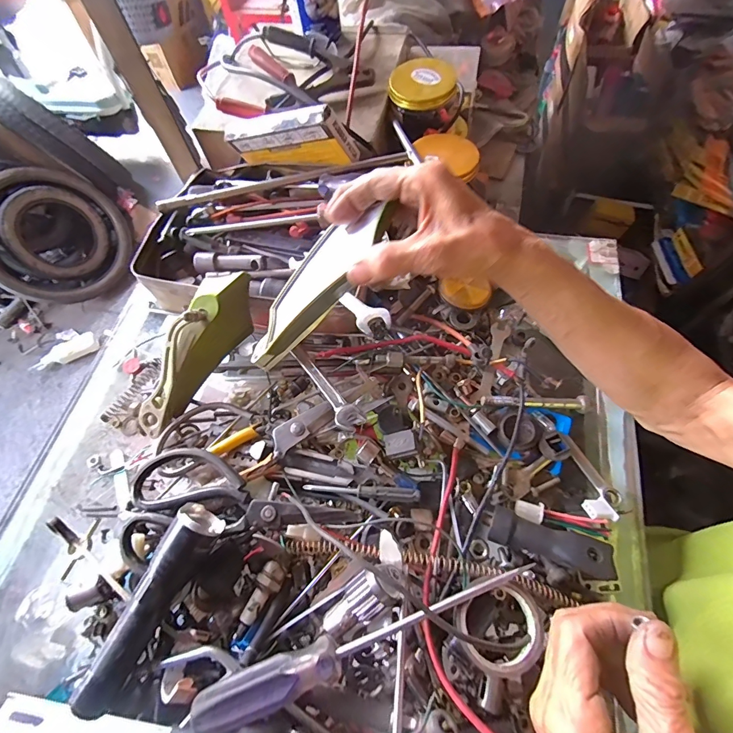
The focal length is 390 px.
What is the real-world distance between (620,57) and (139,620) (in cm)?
241.8

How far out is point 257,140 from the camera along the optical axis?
436 mm

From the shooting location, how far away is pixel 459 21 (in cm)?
72.2

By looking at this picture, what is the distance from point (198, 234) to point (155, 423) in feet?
0.671

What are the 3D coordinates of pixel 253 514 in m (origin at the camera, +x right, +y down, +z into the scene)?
(-0.089, 0.117, 0.306)

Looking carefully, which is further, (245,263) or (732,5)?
(732,5)

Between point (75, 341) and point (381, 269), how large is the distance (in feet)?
5.862

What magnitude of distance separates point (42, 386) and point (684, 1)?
2593mm

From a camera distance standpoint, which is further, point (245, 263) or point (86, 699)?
point (245, 263)

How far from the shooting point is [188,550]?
0.267 m

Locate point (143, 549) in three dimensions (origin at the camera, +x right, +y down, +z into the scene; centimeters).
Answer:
(-18.3, 15.1, 31.8)

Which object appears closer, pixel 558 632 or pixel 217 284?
pixel 558 632

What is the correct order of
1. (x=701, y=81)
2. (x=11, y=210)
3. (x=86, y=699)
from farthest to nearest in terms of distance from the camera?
1. (x=11, y=210)
2. (x=701, y=81)
3. (x=86, y=699)

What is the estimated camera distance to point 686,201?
1.163m

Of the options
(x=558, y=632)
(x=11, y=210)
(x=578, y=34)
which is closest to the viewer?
(x=558, y=632)

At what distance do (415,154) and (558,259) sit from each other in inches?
9.84

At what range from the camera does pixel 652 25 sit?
4.855 feet

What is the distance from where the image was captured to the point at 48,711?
0.898 feet

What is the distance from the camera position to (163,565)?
10.38 inches

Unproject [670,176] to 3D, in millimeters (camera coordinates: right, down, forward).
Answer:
(1019, -636, 1294)

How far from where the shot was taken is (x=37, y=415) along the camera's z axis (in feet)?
4.835

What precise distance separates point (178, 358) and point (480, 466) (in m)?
0.285

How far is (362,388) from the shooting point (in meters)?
0.356
